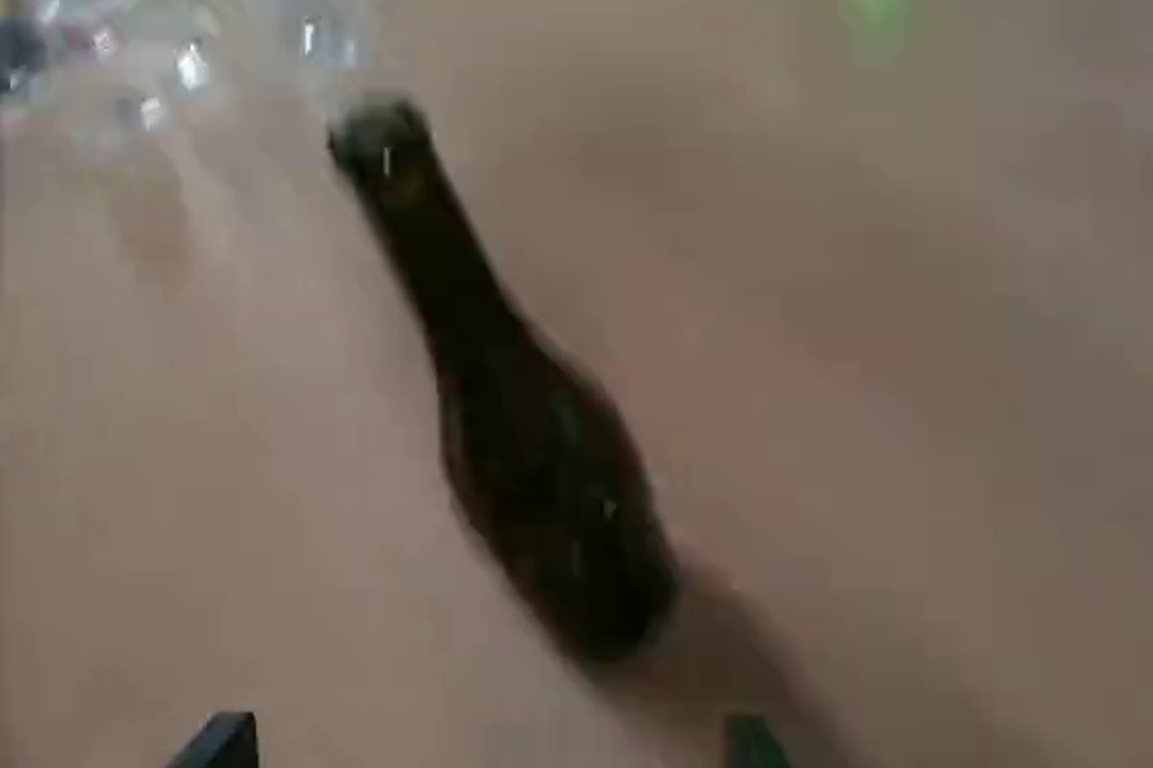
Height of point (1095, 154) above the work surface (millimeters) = 0
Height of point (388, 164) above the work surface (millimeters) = 282
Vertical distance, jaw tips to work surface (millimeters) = 259
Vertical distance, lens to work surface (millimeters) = 408
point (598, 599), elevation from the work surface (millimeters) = 54
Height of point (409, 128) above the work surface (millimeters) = 286
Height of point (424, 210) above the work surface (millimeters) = 265
